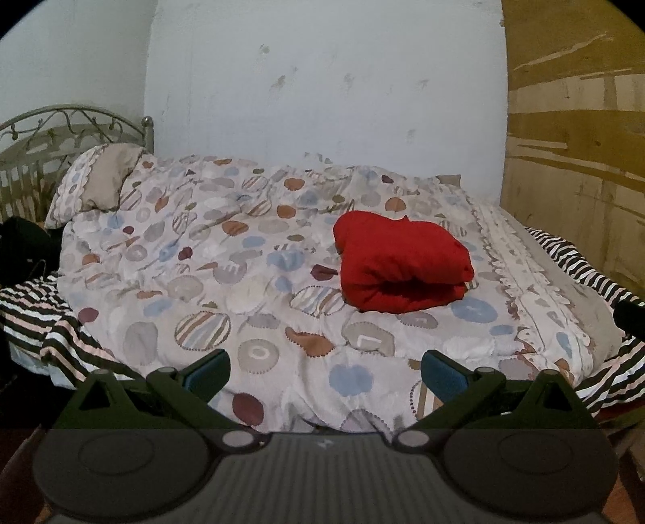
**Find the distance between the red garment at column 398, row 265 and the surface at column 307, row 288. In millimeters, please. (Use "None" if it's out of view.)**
149 millimeters.

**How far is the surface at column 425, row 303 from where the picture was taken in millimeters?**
418 millimeters.

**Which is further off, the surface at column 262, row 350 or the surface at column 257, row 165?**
The surface at column 257, row 165.

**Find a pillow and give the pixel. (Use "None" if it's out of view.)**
column 100, row 181

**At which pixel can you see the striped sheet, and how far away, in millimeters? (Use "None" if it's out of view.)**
column 572, row 258, 668 millimeters

